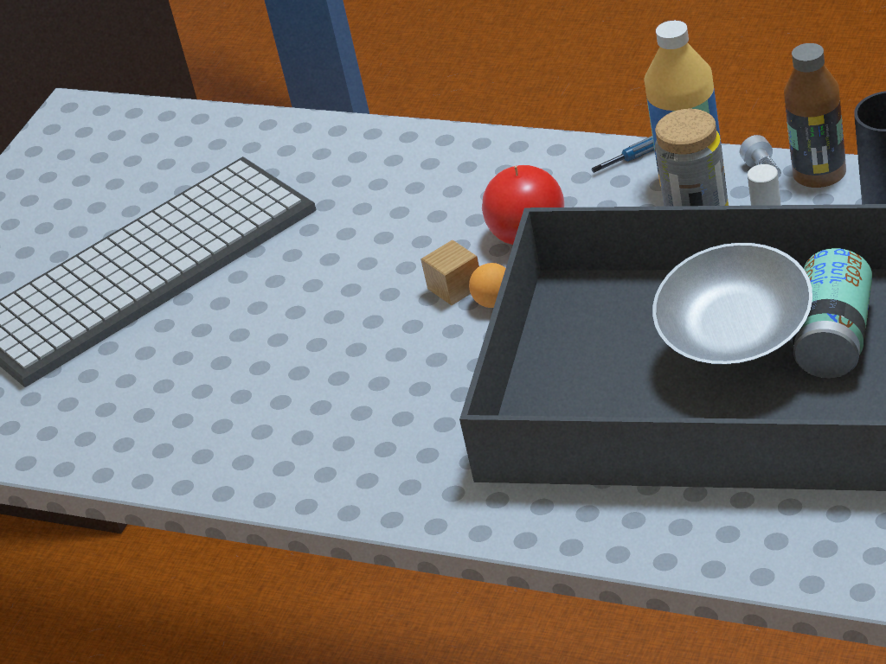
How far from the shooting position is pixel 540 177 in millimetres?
2393

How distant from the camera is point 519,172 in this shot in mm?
2397

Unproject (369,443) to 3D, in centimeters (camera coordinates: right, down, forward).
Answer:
(-6.6, 10.2, 224.2)

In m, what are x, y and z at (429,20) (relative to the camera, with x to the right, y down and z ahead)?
(-0.023, -0.530, 4.197)

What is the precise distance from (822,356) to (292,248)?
591mm

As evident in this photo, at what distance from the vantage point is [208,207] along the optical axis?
8.355 ft

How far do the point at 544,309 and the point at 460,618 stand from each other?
846 mm

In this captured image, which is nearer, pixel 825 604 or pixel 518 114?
pixel 825 604

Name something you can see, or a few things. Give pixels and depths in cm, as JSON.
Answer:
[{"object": "bottle", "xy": [814, 119], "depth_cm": 236.7}, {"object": "jar", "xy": [690, 160], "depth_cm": 231.3}]

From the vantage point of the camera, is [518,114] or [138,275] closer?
[138,275]

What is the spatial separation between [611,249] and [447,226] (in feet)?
0.655

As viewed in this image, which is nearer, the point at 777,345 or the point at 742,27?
the point at 777,345

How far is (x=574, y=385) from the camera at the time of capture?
2.251 m

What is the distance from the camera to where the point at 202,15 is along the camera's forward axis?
14.250 feet

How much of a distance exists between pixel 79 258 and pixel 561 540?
682 millimetres

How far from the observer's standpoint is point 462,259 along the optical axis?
93.09 inches

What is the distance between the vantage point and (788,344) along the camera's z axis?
224.2 cm

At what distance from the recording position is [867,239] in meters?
2.282
